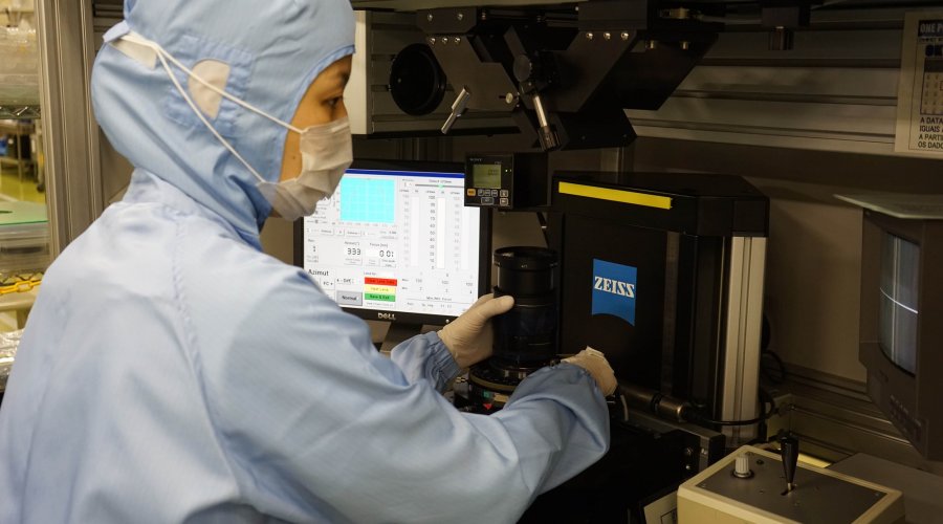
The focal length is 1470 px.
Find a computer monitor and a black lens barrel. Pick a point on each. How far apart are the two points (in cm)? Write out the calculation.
Computer monitor: at (397, 244), depth ≈ 275.5 cm
Black lens barrel: at (529, 305), depth ≈ 217.2 cm
Offset across the image ≈ 24.4 cm
Depth offset = 275.5 - 217.2 = 58.3 cm
Total distance = √(offset across the image² + depth offset²) = √(24.4² + 58.3²) = 63.2 cm
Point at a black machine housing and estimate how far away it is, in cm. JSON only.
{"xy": [661, 274], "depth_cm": 220.2}
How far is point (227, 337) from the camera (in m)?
1.657
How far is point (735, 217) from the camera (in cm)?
210.6
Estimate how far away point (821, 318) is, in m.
2.403
